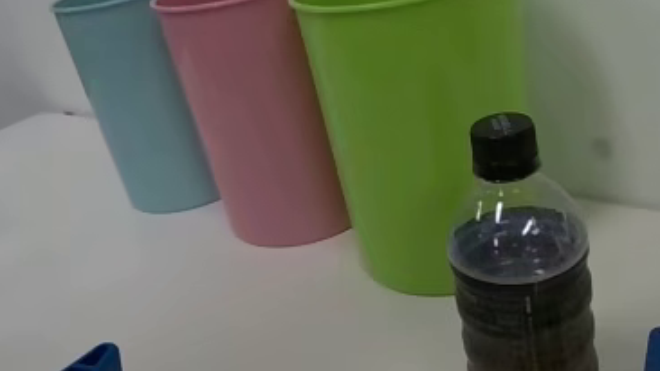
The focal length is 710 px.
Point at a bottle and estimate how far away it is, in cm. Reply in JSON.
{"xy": [523, 296], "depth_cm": 32.3}
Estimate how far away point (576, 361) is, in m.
0.346
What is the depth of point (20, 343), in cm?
56.0
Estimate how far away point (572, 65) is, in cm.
55.6
